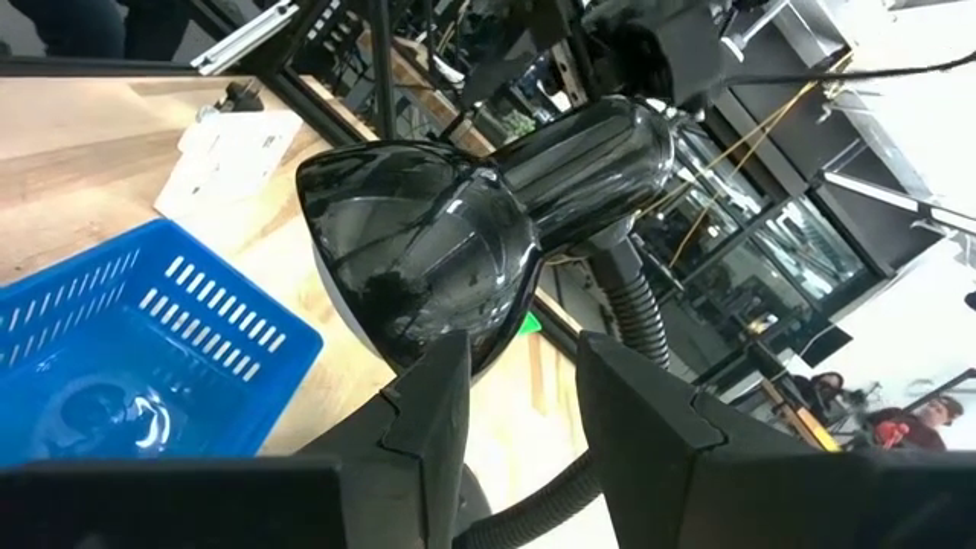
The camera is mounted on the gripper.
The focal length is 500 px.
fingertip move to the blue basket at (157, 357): Left by 19.3 centimetres, down by 8.5 centimetres, forward by 14.2 centimetres.
